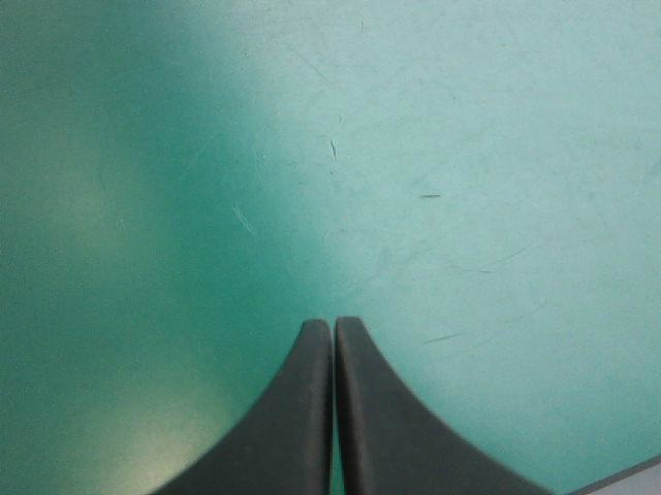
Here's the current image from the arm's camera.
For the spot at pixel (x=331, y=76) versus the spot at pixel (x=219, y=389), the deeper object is the spot at pixel (x=331, y=76).
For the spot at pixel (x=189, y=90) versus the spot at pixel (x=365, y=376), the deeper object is the spot at pixel (x=189, y=90).
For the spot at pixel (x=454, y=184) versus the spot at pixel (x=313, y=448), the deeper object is the spot at pixel (x=454, y=184).
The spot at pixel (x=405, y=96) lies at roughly 25.0 cm from the camera.
